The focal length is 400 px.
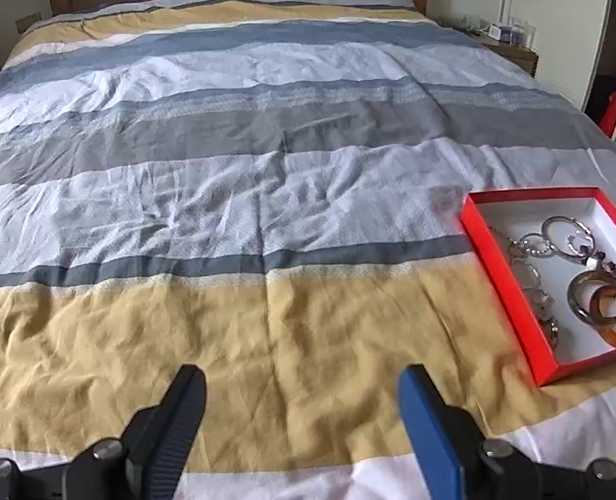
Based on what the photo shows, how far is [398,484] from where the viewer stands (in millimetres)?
214

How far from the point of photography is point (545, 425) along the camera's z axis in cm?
23.3

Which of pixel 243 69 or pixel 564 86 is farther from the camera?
pixel 564 86

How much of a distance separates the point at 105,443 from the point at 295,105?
602mm

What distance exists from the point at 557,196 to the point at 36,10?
91.08 inches

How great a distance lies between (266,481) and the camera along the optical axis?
0.712ft

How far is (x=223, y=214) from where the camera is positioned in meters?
0.411

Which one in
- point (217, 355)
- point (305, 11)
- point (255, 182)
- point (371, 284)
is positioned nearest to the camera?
point (217, 355)

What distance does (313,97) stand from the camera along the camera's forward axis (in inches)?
24.77

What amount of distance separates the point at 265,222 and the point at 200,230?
2.64 inches

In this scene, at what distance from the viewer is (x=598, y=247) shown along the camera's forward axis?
14.69 inches

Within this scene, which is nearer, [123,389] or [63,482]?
[63,482]

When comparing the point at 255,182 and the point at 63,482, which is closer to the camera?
the point at 63,482

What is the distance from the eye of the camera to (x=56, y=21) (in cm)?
119.7

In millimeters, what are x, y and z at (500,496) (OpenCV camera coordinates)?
(36, 46, 57)

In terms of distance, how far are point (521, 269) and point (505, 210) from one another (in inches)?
3.07

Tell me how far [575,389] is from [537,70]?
73.54 inches

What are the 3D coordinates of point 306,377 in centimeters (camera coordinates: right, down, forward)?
(-0.1, 9.2, 27.7)

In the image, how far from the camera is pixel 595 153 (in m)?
0.522

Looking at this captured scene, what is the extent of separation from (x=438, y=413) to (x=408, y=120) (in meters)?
0.541

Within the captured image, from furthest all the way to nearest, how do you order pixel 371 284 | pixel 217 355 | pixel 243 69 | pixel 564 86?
1. pixel 564 86
2. pixel 243 69
3. pixel 371 284
4. pixel 217 355

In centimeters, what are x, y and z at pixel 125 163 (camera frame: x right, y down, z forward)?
(-24.5, -11.9, 48.3)

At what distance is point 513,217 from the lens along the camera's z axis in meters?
0.404
